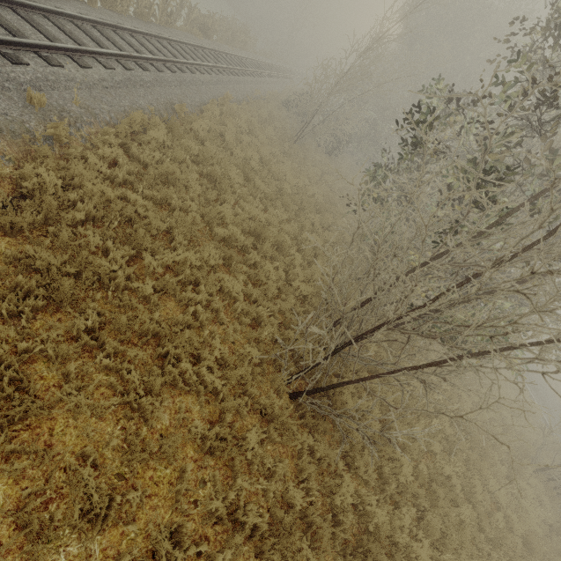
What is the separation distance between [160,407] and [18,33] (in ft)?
31.0

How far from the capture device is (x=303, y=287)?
8.53 metres

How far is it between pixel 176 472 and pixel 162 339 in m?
2.08

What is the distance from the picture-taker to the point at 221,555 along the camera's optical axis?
3.78m

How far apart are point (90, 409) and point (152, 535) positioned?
179 centimetres

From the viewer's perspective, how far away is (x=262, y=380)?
5.80 metres

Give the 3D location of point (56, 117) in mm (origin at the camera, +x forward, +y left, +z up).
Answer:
(6244, 4972, 3624)

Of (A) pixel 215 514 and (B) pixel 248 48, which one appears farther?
(B) pixel 248 48

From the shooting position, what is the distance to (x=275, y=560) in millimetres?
4087

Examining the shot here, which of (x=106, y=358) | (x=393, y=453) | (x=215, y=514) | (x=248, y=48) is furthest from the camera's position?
(x=248, y=48)

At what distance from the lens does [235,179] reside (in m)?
10.3

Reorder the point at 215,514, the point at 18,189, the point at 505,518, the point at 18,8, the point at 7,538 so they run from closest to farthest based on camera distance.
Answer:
the point at 7,538, the point at 215,514, the point at 18,189, the point at 18,8, the point at 505,518

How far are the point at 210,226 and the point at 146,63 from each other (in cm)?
768

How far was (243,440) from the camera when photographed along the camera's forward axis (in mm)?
5158

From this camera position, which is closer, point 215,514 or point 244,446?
point 215,514

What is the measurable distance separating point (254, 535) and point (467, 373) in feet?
45.6

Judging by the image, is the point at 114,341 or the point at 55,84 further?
the point at 55,84

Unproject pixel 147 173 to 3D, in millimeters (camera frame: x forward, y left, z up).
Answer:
(7565, 3578, 2870)

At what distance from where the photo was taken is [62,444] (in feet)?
12.0

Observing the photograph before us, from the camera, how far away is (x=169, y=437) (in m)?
4.47

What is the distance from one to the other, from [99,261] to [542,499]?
16831 millimetres

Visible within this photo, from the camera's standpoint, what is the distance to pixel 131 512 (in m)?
3.67

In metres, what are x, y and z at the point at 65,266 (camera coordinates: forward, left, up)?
(4.76, 3.64, 0.24)
